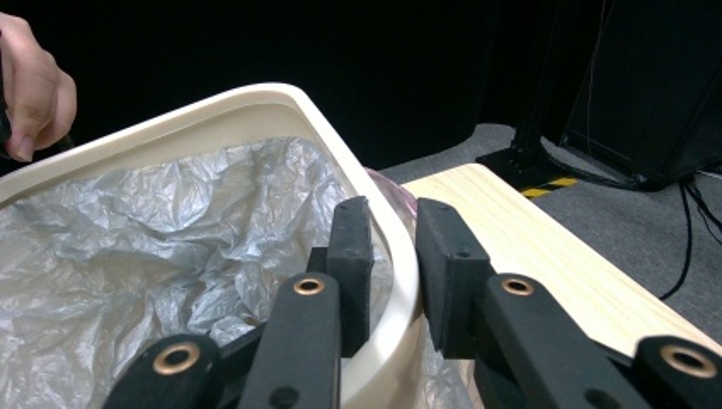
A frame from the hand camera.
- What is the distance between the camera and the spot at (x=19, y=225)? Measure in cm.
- The picture puts the spot at (x=19, y=225) at a depth of 18.7 cm.
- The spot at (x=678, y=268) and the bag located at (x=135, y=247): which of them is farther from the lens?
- Seen from the camera, of the spot at (x=678, y=268) and the bag located at (x=135, y=247) the further one is the spot at (x=678, y=268).
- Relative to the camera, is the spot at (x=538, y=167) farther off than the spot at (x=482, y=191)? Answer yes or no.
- yes
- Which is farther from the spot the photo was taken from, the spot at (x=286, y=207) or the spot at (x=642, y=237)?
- From the camera's viewpoint, the farther of the spot at (x=286, y=207) and the spot at (x=642, y=237) is the spot at (x=642, y=237).
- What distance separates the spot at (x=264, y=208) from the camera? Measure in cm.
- The depth of the spot at (x=264, y=208) is 21.3 cm.
